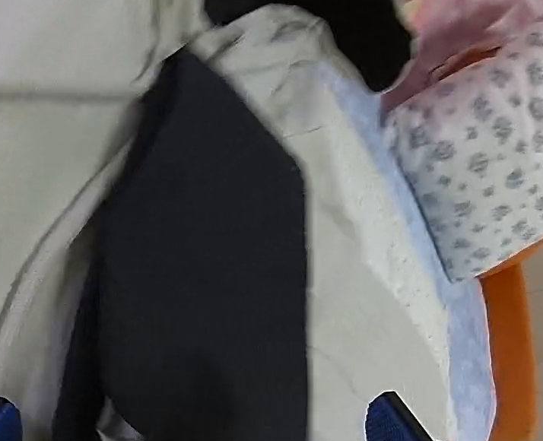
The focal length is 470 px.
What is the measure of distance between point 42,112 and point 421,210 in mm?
742

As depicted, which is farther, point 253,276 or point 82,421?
point 253,276

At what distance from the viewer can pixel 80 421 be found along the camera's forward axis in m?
0.11

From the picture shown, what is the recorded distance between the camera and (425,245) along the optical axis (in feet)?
2.51

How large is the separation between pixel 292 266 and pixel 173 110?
79mm

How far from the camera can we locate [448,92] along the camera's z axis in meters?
0.68

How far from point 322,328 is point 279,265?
8.5cm

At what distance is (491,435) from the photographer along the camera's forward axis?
0.91 m

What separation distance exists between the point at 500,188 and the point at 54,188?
2.388 ft

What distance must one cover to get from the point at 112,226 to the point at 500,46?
77.0cm

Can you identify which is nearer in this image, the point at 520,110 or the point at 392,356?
the point at 392,356

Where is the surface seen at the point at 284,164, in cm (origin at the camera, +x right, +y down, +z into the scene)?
(0.6, -2.5, 21.1)

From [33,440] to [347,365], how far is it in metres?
0.20

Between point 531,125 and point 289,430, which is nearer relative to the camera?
point 289,430

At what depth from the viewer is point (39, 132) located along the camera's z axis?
5.05 inches

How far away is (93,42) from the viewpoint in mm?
152

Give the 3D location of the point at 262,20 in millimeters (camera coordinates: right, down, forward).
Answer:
(-2, -133, 294)

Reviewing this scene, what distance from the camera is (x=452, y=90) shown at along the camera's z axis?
26.60 inches

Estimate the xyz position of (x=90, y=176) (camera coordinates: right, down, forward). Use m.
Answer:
(-0.058, -0.015, 0.144)

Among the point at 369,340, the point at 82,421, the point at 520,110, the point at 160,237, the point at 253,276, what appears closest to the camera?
the point at 82,421

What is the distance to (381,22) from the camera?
33.5 centimetres

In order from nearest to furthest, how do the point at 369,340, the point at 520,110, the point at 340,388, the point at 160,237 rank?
the point at 160,237 < the point at 340,388 < the point at 369,340 < the point at 520,110

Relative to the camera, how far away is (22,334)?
11.1 centimetres
